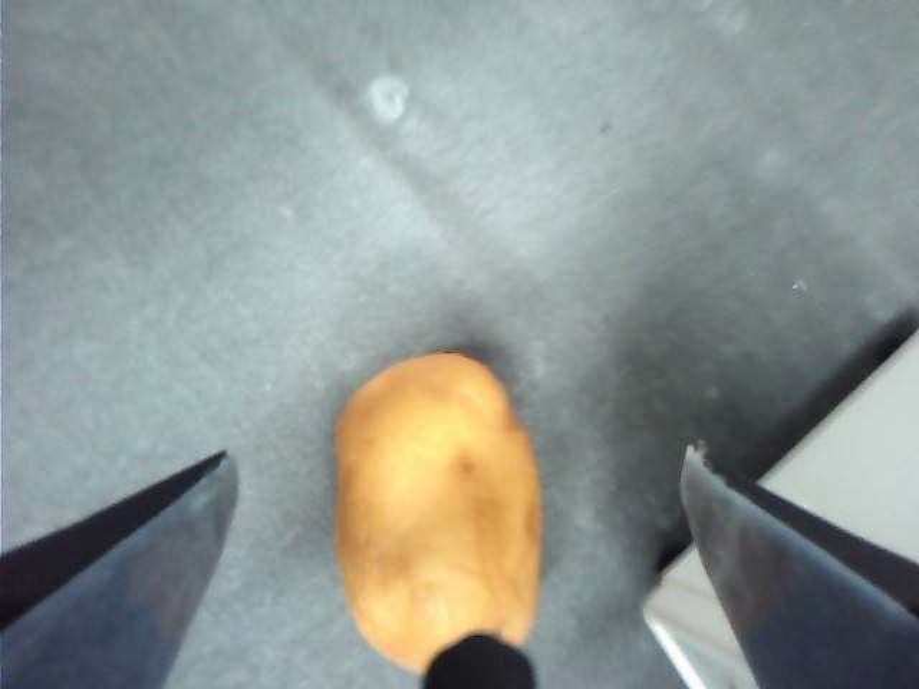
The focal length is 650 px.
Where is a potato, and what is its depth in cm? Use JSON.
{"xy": [438, 524], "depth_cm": 16.2}
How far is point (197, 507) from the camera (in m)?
0.11
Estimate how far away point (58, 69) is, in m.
0.20
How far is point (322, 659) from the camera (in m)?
0.21
